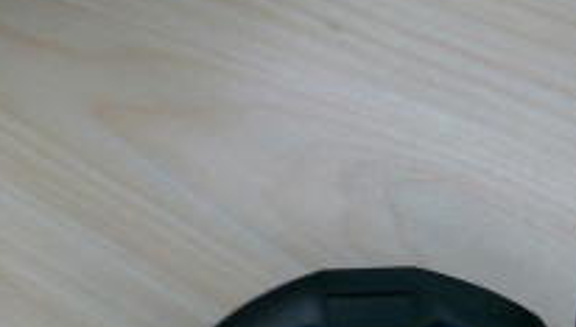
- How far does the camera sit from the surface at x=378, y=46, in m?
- 0.187 m
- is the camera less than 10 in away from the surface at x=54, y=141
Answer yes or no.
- yes
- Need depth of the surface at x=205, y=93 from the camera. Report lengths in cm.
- 17.9 cm
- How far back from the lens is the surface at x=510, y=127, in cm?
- 17.7 cm
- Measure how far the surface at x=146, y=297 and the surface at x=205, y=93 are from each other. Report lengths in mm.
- 62 mm
